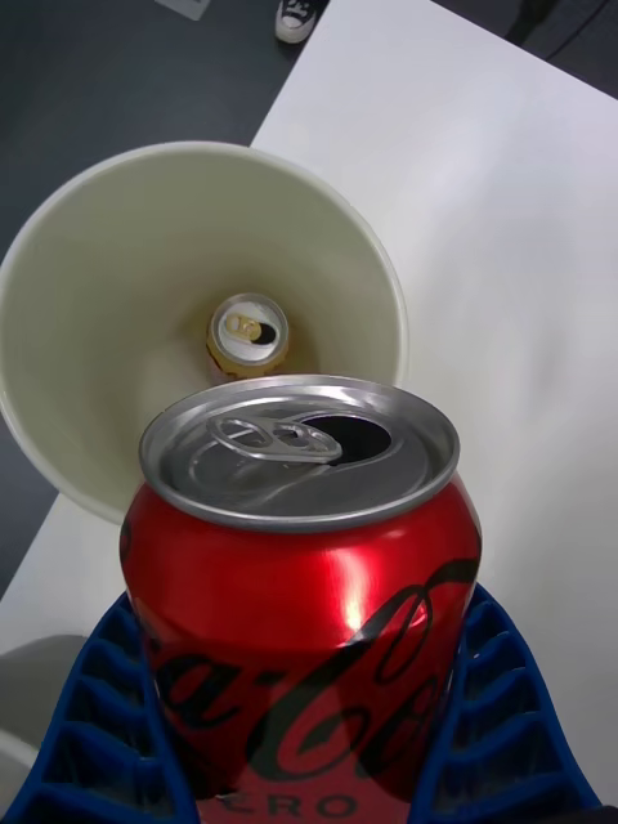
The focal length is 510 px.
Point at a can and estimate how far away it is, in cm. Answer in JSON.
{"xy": [241, 336], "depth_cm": 36.8}
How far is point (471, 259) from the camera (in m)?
0.556
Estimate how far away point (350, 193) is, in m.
0.549
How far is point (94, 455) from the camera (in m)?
0.291
